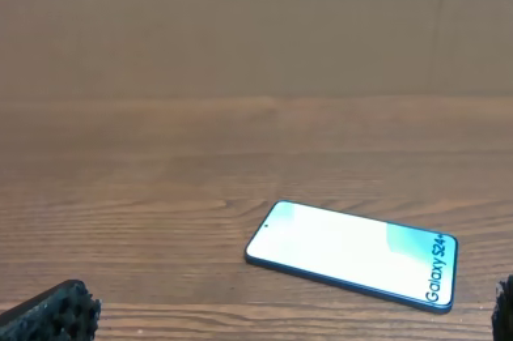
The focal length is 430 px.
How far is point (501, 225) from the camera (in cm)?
36.5
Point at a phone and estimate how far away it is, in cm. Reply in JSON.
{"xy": [385, 259], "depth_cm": 32.2}
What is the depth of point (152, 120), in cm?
56.1
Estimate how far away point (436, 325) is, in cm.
28.1
